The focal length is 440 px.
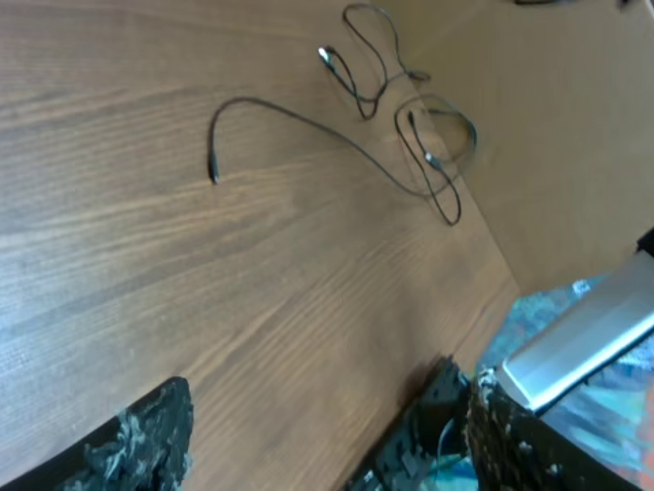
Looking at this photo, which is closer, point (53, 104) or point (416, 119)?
point (53, 104)

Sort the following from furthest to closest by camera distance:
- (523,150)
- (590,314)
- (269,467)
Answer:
(523,150) → (269,467) → (590,314)

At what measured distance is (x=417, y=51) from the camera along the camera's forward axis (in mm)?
982

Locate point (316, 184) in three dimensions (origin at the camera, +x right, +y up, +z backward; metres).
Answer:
(-0.014, 0.087, -0.637)

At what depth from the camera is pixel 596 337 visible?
398 millimetres

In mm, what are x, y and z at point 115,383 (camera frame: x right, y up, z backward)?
(-175, -114, -368)

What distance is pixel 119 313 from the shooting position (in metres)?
0.390

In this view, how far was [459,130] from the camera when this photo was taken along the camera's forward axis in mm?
976

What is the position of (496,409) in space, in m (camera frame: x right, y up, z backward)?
(0.032, -0.031, -0.081)

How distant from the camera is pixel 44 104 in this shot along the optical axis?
0.412 metres

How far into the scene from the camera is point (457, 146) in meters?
0.992

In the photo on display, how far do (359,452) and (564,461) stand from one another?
502mm

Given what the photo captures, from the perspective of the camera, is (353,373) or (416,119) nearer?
(353,373)

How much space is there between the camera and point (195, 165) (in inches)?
19.81

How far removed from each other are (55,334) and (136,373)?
0.234 ft

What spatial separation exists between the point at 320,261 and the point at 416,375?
0.730 ft

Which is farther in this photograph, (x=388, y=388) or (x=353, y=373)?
(x=388, y=388)

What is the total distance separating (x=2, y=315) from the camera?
333 millimetres

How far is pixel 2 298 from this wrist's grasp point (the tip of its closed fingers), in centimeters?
34.5

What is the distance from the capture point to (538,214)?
3.047ft

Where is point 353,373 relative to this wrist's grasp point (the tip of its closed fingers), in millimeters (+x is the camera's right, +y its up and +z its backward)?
(32, -126, -459)

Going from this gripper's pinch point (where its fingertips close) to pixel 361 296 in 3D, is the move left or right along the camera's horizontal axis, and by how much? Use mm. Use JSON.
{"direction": "right", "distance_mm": 47}

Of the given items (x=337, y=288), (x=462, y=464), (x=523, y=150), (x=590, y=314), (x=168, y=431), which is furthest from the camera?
(x=523, y=150)

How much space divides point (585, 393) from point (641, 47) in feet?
2.371

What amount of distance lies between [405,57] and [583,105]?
393 mm

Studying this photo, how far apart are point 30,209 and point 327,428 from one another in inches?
14.37

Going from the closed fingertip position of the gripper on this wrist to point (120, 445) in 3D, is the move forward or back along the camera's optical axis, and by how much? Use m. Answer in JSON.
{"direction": "back", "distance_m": 0.029}
